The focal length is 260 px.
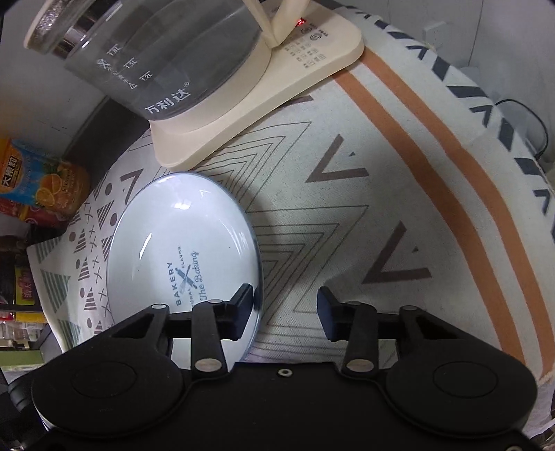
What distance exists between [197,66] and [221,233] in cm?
12.2

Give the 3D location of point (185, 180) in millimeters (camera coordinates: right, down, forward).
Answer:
(-76, -36, 185)

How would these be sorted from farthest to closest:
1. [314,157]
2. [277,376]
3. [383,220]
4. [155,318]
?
[314,157] → [383,220] → [155,318] → [277,376]

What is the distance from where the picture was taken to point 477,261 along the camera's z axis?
130 mm

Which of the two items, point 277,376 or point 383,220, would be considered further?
point 383,220

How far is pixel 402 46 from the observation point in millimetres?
170

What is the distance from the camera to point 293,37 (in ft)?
0.603

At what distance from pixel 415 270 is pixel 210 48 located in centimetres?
19.3

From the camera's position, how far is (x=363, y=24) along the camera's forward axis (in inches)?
7.30

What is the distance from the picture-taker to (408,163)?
0.518ft

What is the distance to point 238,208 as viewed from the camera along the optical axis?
16.3cm

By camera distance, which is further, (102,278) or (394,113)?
(102,278)

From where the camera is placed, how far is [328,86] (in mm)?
189

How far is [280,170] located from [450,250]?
0.132 metres

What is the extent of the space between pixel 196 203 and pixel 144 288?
3.90 inches

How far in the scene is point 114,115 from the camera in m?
0.271

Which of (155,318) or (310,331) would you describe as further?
(310,331)

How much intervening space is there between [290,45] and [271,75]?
0.038 metres

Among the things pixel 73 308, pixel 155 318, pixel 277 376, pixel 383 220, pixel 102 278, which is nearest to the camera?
pixel 277 376

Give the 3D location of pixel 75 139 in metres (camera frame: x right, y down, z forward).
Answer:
(-0.317, -0.133, 0.277)

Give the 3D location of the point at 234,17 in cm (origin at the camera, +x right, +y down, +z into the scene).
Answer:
(-3.4, -14.2, 12.8)

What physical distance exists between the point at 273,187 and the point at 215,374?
0.494ft

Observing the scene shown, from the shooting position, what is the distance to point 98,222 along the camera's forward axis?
0.891ft
